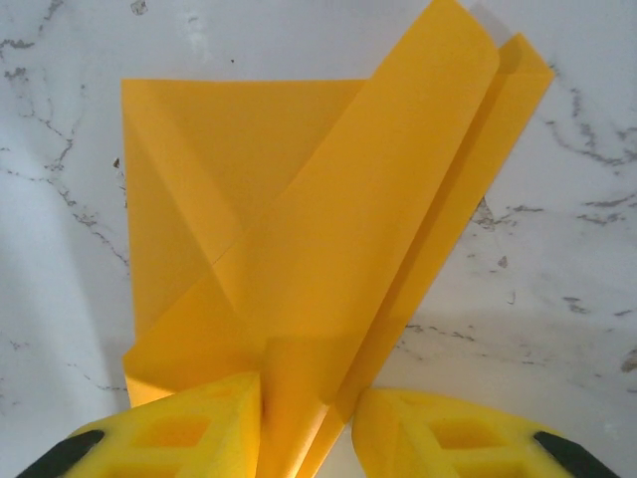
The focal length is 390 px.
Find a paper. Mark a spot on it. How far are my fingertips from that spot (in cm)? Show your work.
Where the fingertips would meet: at (320, 393), depth ≈ 9.3 cm
Paper: at (300, 209), depth ≈ 8.3 cm
Ahead = object depth - fingertip depth = 8.3 - 9.3 = -1.0 cm
Right of the fingertips ≈ -0.4 cm
Down from the fingertips ≈ -4.3 cm
Total distance = √(ahead² + right² + down²) = √((-1.0)² + (-0.4)² + (-4.3)²) = 4.4 cm
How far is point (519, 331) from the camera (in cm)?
7.7
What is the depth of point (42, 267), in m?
0.106
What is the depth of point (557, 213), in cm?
7.2
